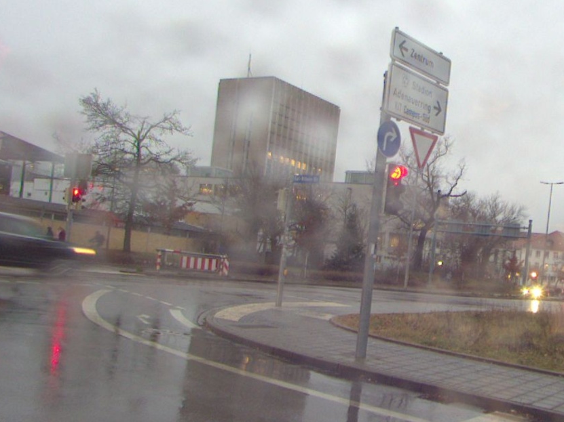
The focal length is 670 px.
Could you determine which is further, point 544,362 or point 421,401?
point 544,362

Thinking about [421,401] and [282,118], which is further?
[282,118]

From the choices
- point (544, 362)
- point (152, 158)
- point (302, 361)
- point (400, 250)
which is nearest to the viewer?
point (302, 361)

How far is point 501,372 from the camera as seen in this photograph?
10444 mm

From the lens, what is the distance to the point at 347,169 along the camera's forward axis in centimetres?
1146

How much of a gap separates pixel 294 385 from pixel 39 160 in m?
81.4

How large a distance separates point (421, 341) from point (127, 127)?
48.3 m

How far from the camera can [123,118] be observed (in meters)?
55.4

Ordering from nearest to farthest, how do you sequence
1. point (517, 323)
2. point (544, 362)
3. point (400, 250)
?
point (544, 362)
point (517, 323)
point (400, 250)

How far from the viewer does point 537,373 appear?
35.0 feet

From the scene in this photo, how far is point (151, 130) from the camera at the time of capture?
58.8m

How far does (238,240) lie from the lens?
8104cm

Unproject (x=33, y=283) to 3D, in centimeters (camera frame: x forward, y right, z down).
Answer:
(1807, -615, 182)

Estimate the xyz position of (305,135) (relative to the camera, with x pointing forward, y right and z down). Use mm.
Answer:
(11357, 437, -1201)

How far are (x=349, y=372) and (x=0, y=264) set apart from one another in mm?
13325

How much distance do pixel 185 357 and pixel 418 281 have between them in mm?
61896

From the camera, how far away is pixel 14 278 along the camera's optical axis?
19828 millimetres

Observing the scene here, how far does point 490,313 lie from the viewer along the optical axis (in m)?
20.5

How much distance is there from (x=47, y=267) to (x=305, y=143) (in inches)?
483

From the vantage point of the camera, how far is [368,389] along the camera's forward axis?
8.79 meters

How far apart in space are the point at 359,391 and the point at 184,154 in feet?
158

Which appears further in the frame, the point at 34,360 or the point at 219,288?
the point at 219,288

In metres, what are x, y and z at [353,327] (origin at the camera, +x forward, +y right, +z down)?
(14.65, 1.60, 2.48)
